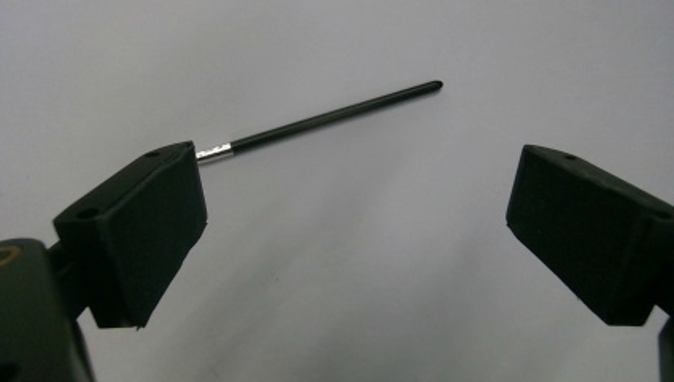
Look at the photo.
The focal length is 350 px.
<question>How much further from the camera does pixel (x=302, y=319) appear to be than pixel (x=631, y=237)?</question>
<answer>By about 9.3 cm.</answer>
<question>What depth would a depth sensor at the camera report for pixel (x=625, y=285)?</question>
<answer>6.5 cm from the camera.</answer>
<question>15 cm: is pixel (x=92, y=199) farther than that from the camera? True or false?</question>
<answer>False</answer>
